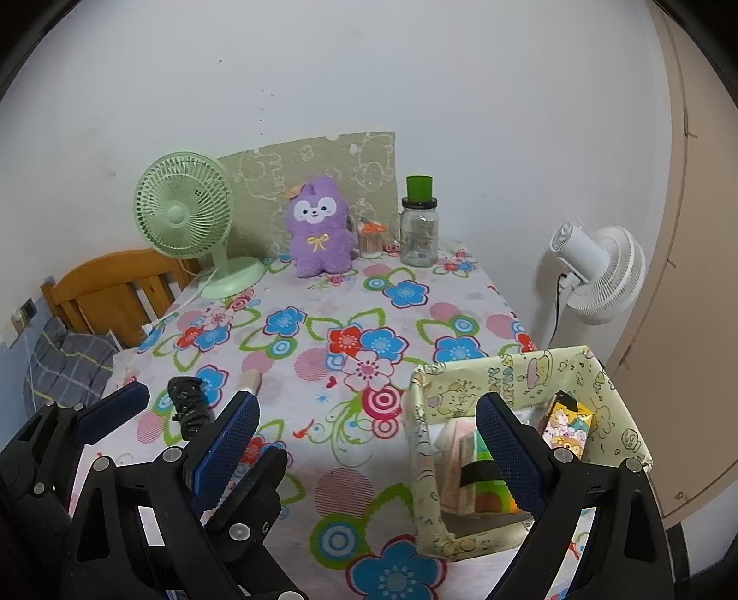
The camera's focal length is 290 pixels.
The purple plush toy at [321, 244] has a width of 13.1 centimetres.
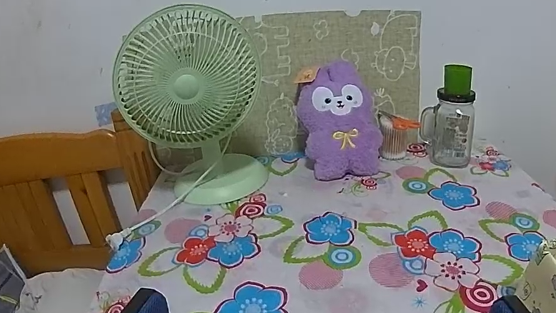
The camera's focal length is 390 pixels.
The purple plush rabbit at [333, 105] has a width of 12.4 centimetres.
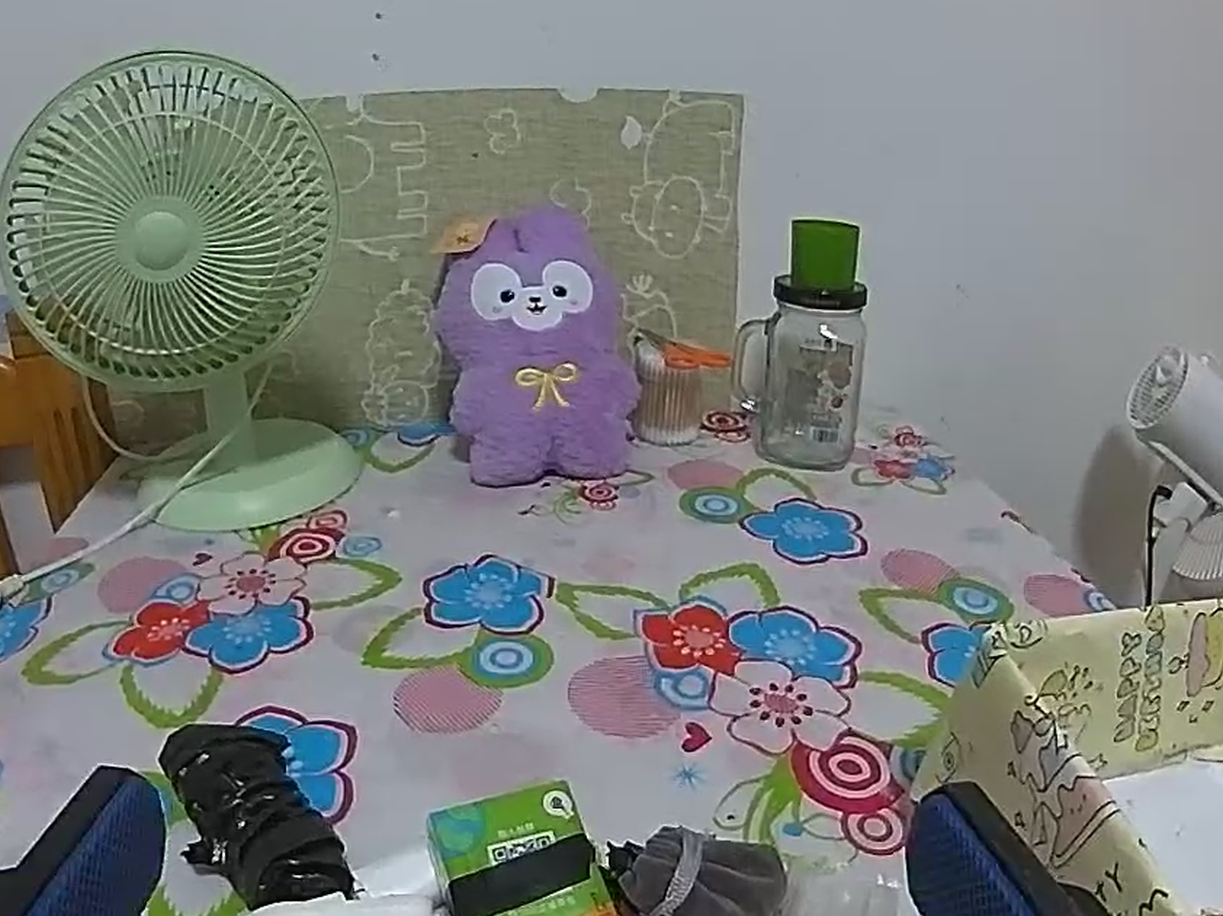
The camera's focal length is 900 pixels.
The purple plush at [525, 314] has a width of 12.5 centimetres.
